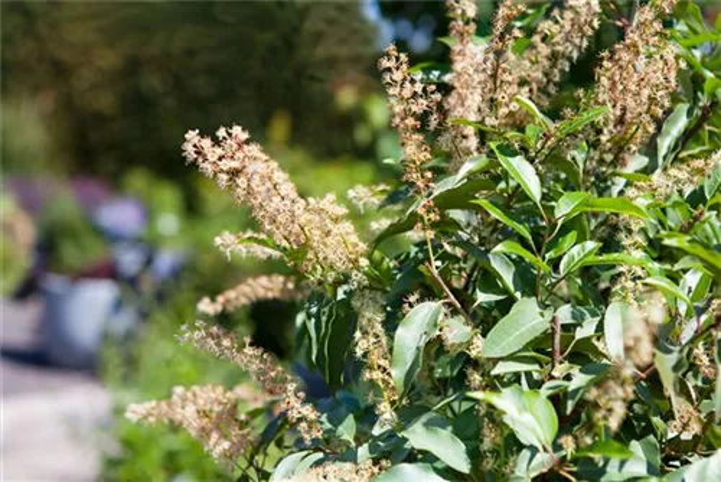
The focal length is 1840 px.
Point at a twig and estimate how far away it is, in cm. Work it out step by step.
Location: (449, 293)
Edges: (426, 263), (472, 323)
Apparent size = √((472 − 426)² + (323 − 263)²) = 76 px
Actual size ≈ 4.9 cm
Depth = focal length × actual size / apparent size = 1840 × 4.9 / 76 = 118.6 cm
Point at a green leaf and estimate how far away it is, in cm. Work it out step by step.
Location: (330, 335)
Edges: (328, 298), (333, 390)
Apparent size = √((333 − 328)² + (390 − 298)²) = 92 px
Actual size ≈ 6.3 cm
Depth = focal length × actual size / apparent size = 1840 × 6.3 / 92 = 126.0 cm
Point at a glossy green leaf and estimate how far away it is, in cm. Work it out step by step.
Location: (413, 342)
Edges: (395, 388), (428, 302)
Apparent size = √((428 − 395)² + (388 − 302)²) = 92 px
Actual size ≈ 5.8 cm
Depth = focal length × actual size / apparent size = 1840 × 5.8 / 92 = 116.0 cm
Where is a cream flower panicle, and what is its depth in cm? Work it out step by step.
Location: (280, 205)
Edges: (192, 130), (362, 276)
Apparent size = √((362 − 192)² + (276 − 130)²) = 224 px
Actual size ≈ 14.1 cm
Depth = focal length × actual size / apparent size = 1840 × 14.1 / 224 = 115.8 cm
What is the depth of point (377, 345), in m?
1.169
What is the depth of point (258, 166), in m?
1.145
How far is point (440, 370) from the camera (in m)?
1.240
